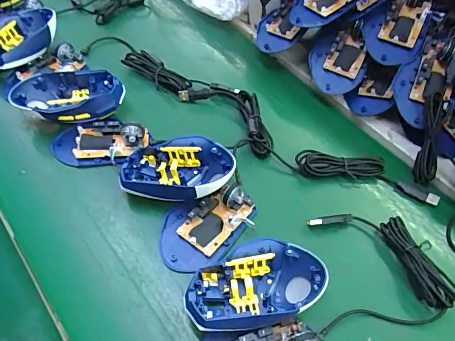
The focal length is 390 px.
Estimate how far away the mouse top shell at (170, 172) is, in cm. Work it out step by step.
Edge pixels: (118, 178), (236, 160)
Actual span ≈ 12.8 cm
Span in the image = √((236 - 118)² + (178 - 160)²) = 119 px
Depth = focal length · actual span / span in the image = 390 · 12.8 / 119 = 41.9 cm
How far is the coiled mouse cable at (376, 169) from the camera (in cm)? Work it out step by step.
Edge pixels: (295, 161), (439, 196)
Actual span ≈ 16.9 cm
Span in the image = √((439 - 295)² + (196 - 161)²) = 148 px
Depth = focal length · actual span / span in the image = 390 · 16.9 / 148 = 44.5 cm
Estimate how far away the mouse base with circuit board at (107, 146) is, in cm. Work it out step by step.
Edge pixels: (51, 147), (152, 139)
Actual span ≈ 11.6 cm
Span in the image = √((152 - 51)² + (147 - 139)²) = 101 px
Depth = focal length · actual span / span in the image = 390 · 11.6 / 101 = 44.8 cm
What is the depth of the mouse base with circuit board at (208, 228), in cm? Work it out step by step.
Edge pixels: (159, 248), (256, 209)
Actual span ≈ 10.6 cm
Span in the image = √((256 - 159)² + (248 - 209)²) = 105 px
Depth = focal length · actual span / span in the image = 390 · 10.6 / 105 = 39.4 cm
